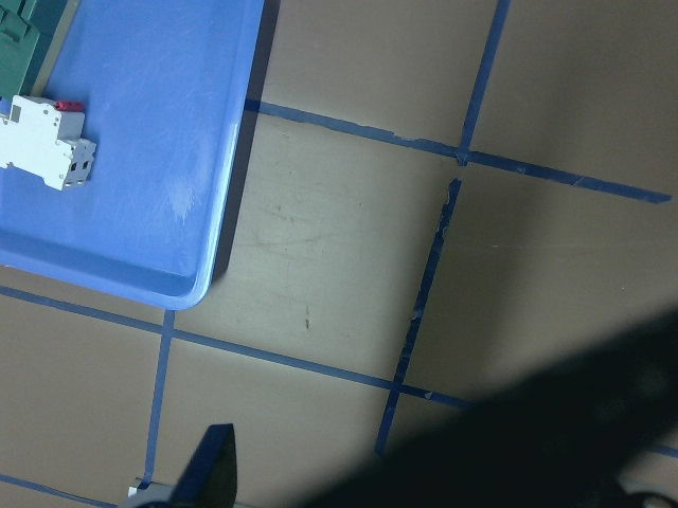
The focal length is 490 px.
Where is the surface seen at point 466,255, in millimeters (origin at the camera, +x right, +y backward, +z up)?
(116, -456, 0)

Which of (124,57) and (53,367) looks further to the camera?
(53,367)

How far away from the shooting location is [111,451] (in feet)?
1.79

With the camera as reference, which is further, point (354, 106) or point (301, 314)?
point (301, 314)

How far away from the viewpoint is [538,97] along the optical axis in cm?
41.5

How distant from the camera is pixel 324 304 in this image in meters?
0.48

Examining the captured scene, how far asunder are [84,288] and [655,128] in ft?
1.80

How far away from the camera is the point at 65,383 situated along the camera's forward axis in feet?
1.73

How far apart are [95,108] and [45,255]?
149mm

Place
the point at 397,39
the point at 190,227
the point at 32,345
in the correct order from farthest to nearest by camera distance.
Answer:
the point at 32,345, the point at 190,227, the point at 397,39

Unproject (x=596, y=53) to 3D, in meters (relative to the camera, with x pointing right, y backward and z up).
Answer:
(0.209, -0.402, 0.166)

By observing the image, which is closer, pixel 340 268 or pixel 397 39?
pixel 397 39

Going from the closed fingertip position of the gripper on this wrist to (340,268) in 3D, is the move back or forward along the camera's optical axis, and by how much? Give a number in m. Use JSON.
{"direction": "forward", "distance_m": 0.309}

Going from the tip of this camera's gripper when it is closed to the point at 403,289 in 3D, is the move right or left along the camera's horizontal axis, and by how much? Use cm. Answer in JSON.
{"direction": "right", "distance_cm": 4.6}

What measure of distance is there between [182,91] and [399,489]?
0.46 meters

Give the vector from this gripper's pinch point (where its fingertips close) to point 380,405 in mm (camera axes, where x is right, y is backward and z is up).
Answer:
(28, -344, -97)

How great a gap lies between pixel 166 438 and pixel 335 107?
1.290 ft

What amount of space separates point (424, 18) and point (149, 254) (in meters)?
0.33

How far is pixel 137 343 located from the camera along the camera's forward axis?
0.51m

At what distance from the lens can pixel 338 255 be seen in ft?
1.53

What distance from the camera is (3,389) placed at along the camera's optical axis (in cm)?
53.7

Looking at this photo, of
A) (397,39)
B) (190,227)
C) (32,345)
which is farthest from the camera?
(32,345)

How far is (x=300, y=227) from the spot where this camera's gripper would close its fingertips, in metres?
0.32

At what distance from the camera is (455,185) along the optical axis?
44.0cm

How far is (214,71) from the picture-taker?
42.8 cm

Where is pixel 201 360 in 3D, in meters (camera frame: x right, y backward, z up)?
(-0.145, -0.507, -0.108)

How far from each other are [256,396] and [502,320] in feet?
0.85
